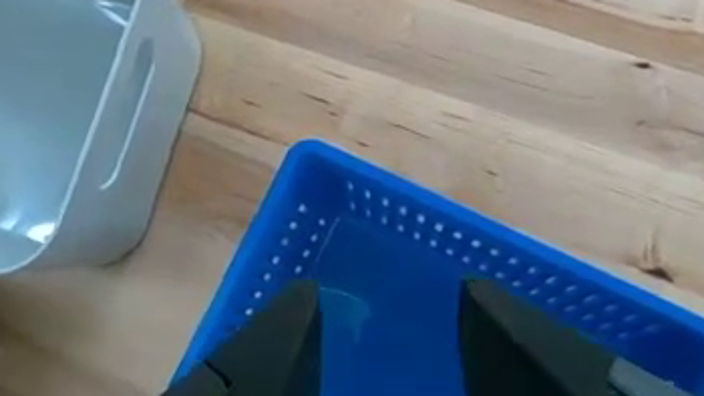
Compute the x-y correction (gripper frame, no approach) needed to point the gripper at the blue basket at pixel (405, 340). right: 2.2 cm; down: 9.6 cm
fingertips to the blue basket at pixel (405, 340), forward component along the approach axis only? 13.6 cm
